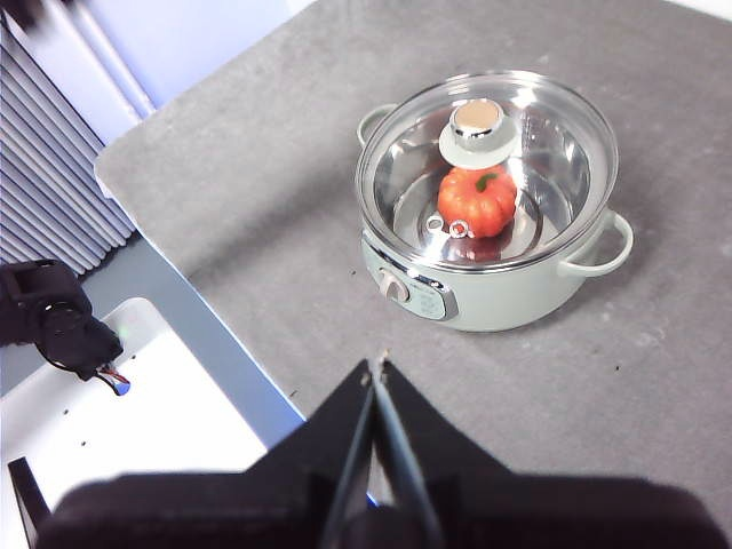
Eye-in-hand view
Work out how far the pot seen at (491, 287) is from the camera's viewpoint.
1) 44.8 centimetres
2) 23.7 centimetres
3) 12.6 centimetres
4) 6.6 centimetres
1
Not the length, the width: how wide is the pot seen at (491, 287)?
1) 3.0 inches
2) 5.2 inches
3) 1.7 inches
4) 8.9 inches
4
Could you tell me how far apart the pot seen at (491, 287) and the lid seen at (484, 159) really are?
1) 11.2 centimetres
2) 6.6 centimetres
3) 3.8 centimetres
1
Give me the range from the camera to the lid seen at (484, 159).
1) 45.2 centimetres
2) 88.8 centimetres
1
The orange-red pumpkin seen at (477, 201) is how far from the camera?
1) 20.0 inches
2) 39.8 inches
1
